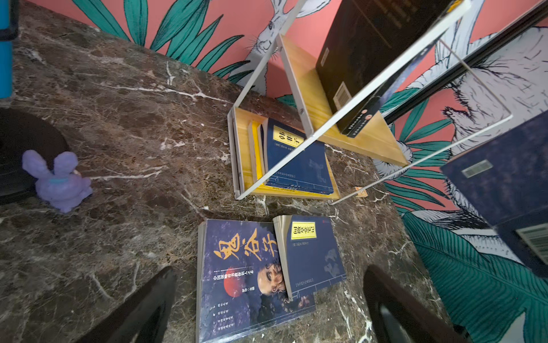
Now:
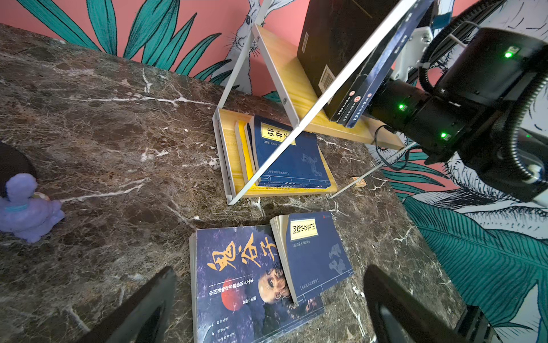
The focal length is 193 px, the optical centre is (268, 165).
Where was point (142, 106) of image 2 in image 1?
[164, 98]
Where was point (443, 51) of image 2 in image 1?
[456, 74]
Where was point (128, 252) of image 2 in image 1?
[144, 232]
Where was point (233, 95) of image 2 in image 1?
[248, 94]
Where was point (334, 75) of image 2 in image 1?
[350, 93]
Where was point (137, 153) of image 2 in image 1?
[157, 141]
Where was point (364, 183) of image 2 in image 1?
[365, 194]
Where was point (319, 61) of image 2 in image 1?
[336, 77]
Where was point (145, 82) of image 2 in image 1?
[168, 74]
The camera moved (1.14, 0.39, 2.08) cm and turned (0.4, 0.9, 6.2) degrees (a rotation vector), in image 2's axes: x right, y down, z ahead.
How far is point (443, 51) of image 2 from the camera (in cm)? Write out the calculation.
In image 1: (456, 74)
Lens distortion: small, but non-square pixels can throw off triangulation
Estimated depth ≈ 69.4 cm
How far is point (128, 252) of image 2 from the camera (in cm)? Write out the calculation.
In image 1: (144, 232)
Lens distortion: small
With the camera's turn undone = (144, 232) rotated by (-0.4, -0.9, -6.2) degrees = (148, 248)
Parallax in x = 148 - 128 = 20 px
Pixels from centre = 148 - 268 = -120 px
Depth = (focal length × move right - pixels from centre × move ahead) / parallax = (193 × 1.14 - (-120) × 2.08) / 20 = (220.02 - (-249.6)) / 20 = 469.62 / 20 = 23.5 cm
